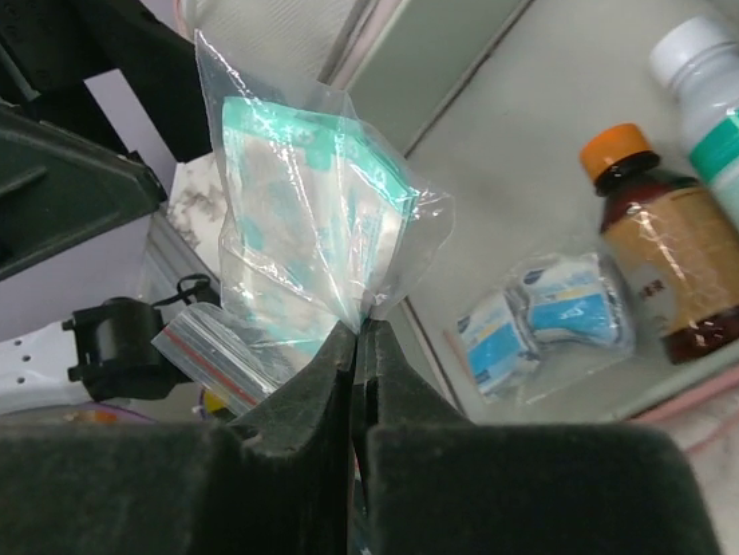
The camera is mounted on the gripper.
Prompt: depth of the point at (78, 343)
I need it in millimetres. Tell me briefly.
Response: That's 459 mm.

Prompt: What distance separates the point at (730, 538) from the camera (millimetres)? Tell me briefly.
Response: 222 mm, roughly.

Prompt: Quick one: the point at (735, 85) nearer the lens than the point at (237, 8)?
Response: Yes

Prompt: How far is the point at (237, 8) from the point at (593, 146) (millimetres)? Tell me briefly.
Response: Looks like 262 mm.

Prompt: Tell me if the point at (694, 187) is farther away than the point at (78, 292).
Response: No

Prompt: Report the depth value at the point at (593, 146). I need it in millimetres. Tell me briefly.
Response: It's 223 mm away.

